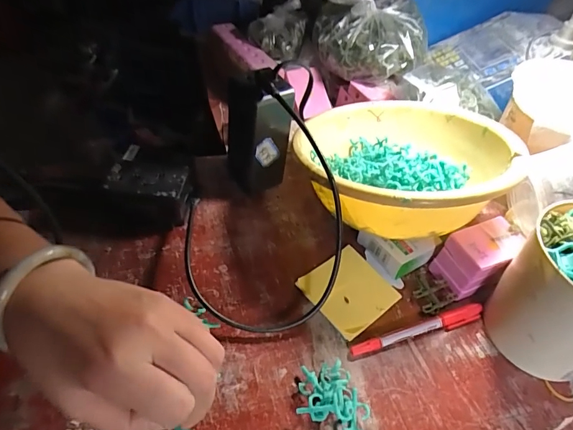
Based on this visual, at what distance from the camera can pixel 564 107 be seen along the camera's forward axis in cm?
41.7

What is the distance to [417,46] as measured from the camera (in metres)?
0.543

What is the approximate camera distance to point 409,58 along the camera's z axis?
541 mm

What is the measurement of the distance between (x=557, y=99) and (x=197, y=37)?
65.5 cm

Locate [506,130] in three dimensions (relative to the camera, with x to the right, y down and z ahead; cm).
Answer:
(23.6, -9.0, 42.0)

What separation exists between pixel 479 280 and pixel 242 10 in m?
0.652

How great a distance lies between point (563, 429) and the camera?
0.319 meters

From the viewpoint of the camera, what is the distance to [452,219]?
357 mm

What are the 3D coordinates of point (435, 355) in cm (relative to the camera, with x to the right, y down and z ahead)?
(13.4, 12.6, 35.1)

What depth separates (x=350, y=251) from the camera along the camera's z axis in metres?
0.413

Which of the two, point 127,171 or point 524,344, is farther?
point 127,171

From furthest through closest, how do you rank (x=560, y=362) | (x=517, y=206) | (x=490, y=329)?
(x=517, y=206) → (x=490, y=329) → (x=560, y=362)

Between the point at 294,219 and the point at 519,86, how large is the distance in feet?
0.925

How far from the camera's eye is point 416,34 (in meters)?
0.544

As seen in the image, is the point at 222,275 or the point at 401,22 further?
the point at 401,22

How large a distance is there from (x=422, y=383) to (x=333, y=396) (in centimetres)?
8.7

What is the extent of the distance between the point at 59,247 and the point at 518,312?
13.88 inches

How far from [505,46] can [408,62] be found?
160 millimetres

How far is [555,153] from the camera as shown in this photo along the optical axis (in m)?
0.382

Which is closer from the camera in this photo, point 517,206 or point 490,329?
point 490,329

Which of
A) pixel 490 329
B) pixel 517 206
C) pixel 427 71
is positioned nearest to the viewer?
pixel 490 329

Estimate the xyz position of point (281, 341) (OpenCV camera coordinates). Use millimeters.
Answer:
(-5, 111, 345)

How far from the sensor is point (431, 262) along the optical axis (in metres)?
0.410
